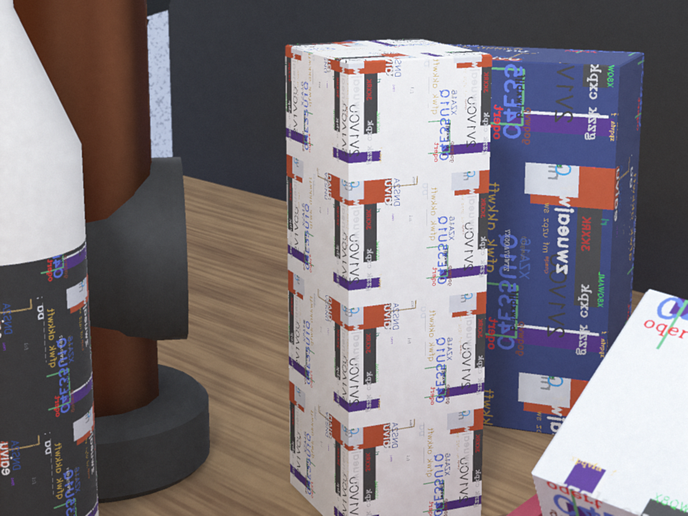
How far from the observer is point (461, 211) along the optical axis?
0.62 metres

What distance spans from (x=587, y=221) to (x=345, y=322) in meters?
0.17

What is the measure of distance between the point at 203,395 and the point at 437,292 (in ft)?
0.52

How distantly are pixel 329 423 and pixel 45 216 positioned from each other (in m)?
0.18

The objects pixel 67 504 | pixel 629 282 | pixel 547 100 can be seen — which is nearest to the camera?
pixel 67 504

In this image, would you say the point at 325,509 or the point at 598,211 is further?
the point at 598,211

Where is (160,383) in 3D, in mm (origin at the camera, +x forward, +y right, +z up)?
(740, -93, -63)

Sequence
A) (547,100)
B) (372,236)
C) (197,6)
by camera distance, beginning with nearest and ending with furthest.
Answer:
(372,236), (547,100), (197,6)

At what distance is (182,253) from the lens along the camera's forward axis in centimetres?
67.0

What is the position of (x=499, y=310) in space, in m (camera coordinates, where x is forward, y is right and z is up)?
(0.759, 0.081, -0.027)

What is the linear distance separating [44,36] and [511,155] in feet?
0.80

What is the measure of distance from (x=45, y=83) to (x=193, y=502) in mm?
237

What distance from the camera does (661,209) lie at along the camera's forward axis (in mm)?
1125

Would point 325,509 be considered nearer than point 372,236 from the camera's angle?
No

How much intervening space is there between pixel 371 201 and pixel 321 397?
100 millimetres

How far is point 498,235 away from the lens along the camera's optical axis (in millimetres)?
750

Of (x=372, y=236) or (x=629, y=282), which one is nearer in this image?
(x=372, y=236)

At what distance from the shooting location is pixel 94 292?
0.67 m

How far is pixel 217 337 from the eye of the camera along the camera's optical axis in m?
0.93

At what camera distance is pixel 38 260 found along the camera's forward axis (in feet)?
1.72

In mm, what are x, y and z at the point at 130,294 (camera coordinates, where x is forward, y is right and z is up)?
(671, -98, -17)

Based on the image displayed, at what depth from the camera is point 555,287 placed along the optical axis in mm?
745

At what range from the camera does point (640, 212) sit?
3.745 ft
